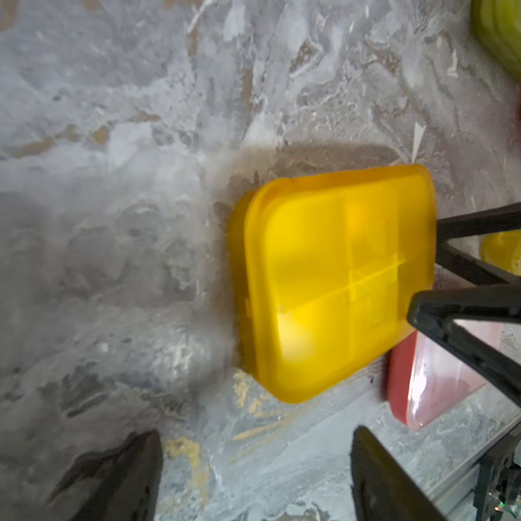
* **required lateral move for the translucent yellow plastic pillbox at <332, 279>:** right
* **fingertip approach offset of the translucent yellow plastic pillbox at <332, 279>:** 1.1 in
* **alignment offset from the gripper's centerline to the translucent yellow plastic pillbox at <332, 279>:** right: 1.0 in and up: 1.5 in
